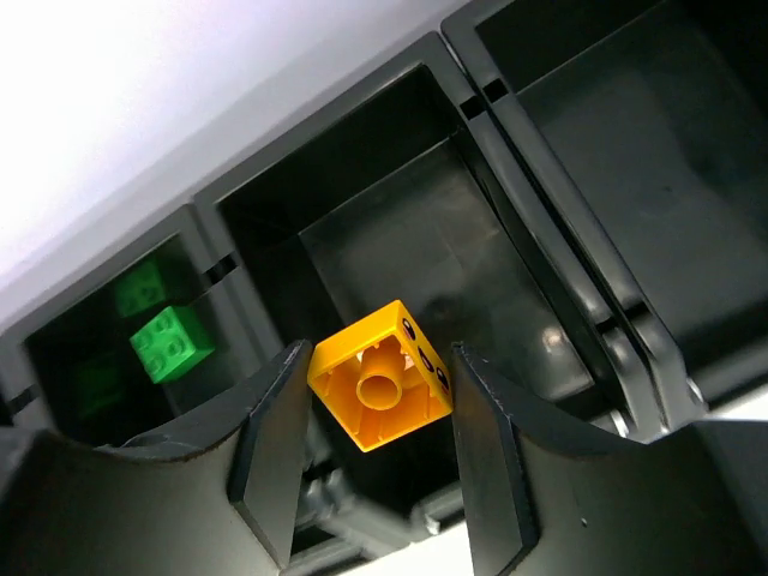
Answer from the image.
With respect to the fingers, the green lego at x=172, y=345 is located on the left.
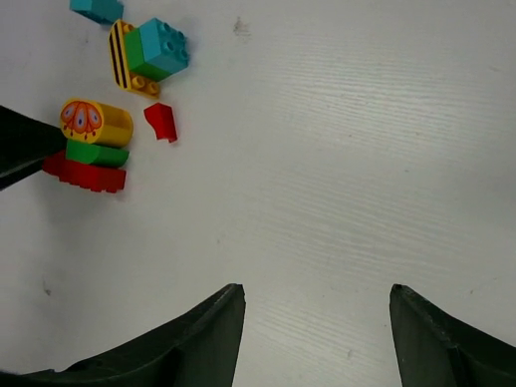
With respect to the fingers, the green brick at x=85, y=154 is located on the left.
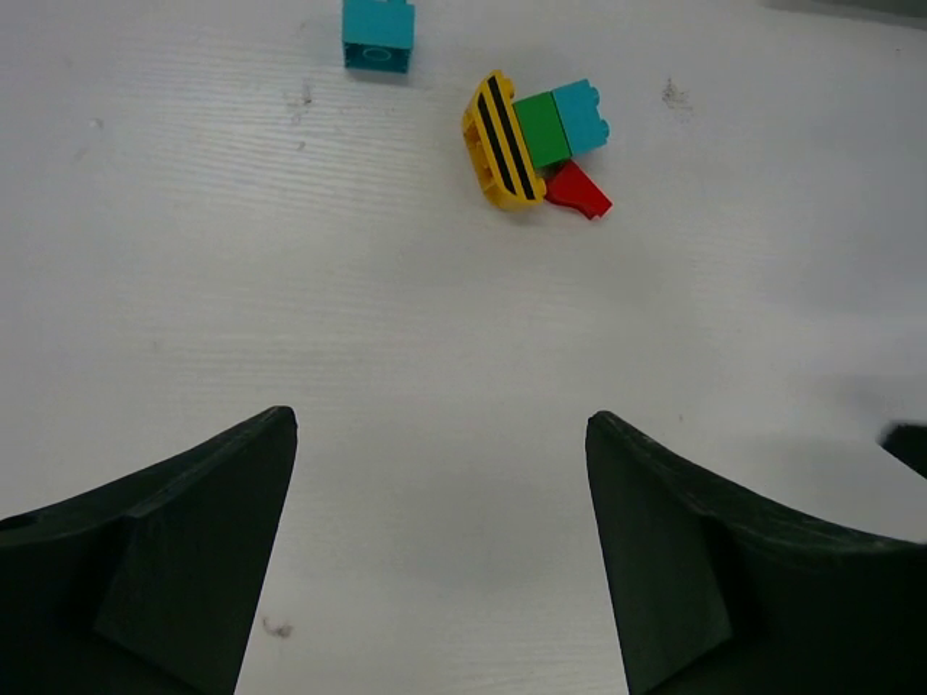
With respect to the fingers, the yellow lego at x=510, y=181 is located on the right.
